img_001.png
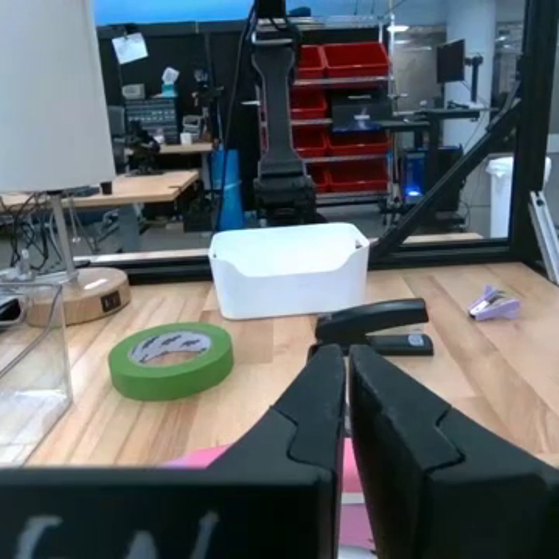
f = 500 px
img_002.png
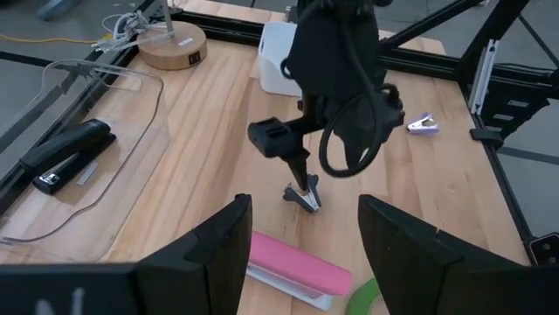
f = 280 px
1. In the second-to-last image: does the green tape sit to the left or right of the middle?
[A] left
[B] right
A
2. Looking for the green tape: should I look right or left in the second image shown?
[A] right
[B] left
A
